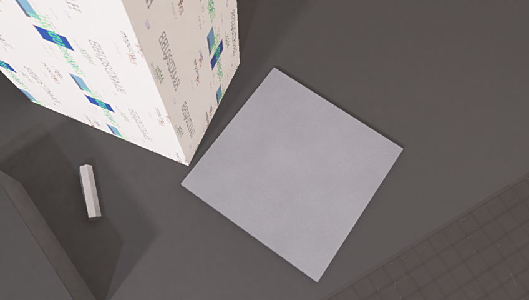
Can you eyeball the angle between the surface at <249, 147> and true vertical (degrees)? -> about 90°
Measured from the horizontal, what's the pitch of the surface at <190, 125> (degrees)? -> about 90°
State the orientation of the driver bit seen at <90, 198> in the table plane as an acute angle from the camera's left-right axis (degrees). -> about 73°
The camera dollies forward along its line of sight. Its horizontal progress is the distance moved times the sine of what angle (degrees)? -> about 20°
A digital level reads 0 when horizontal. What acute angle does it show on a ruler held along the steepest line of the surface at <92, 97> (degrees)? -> about 90°
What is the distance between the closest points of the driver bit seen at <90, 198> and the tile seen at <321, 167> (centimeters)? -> about 5 cm
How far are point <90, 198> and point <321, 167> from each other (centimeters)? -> about 13 cm
